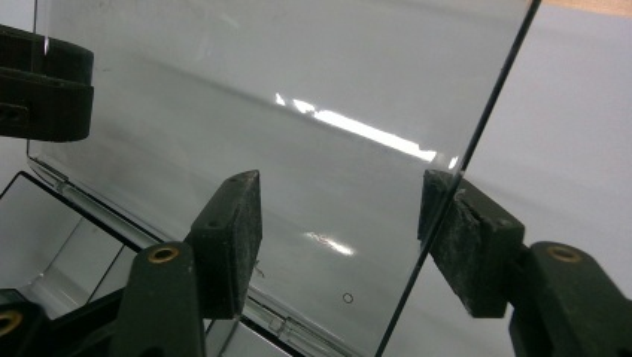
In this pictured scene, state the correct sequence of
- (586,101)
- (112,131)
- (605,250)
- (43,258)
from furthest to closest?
(112,131)
(43,258)
(586,101)
(605,250)

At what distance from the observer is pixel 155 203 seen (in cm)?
18.7

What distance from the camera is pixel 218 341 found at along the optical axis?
0.488 feet

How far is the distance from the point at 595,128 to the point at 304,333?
158 millimetres

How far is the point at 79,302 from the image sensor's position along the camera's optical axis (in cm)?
17.2

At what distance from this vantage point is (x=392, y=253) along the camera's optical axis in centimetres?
14.8

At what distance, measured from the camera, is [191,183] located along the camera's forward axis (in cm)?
18.2

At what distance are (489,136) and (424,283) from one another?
78mm

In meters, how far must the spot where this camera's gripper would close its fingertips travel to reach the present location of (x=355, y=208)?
0.046

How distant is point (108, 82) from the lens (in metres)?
0.230

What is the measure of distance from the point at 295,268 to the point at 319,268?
0.038 ft

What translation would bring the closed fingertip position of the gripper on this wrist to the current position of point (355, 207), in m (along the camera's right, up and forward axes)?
(0.011, -0.008, 0.044)

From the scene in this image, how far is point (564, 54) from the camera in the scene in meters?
0.165

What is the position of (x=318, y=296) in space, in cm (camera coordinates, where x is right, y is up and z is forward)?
(0.1, -5.5, 14.8)

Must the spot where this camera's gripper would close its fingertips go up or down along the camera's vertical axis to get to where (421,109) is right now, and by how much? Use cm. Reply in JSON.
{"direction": "up", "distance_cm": 4.2}

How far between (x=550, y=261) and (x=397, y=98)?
0.122 m

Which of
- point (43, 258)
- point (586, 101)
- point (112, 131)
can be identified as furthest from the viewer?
point (112, 131)

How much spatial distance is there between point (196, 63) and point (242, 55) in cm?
3.3

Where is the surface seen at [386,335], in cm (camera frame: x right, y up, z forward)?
(3.1, -6.7, 13.8)

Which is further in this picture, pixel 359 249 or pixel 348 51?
pixel 348 51

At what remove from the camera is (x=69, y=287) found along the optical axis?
17.7 cm

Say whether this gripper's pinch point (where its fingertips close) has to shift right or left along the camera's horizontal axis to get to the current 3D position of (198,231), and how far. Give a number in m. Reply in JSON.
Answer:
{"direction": "left", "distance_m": 0.033}

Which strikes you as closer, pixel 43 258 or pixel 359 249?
pixel 359 249

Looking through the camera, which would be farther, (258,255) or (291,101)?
(291,101)

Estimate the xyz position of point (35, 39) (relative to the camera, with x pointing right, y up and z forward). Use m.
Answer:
(-0.123, 0.061, 0.142)

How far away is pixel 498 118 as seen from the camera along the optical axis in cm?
16.0

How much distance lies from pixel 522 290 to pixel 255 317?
79mm
